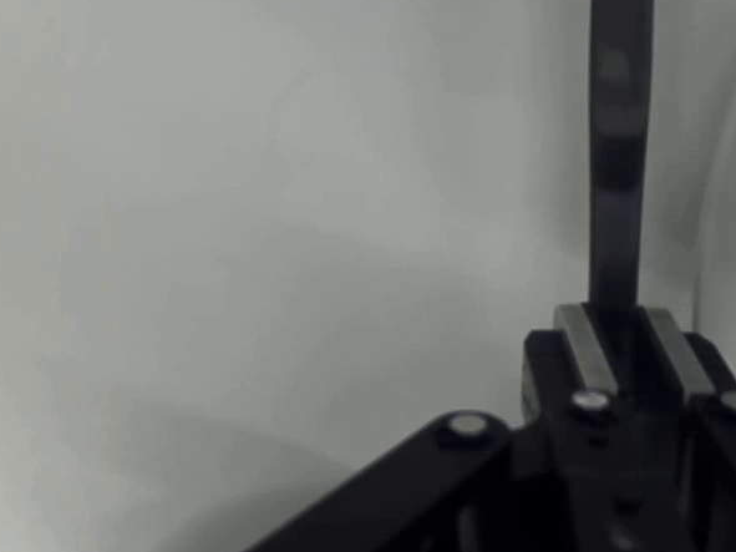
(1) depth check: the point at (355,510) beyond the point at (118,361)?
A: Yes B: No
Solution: B
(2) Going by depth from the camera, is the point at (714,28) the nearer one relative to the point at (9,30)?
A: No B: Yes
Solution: B
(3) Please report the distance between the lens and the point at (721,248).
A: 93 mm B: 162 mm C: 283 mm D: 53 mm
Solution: B
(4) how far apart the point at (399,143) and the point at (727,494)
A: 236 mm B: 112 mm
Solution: B
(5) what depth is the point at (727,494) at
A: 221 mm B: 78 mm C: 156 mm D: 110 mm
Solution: D
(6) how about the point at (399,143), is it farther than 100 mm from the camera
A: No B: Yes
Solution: B
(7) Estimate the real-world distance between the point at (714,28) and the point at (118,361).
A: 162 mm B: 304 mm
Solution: A
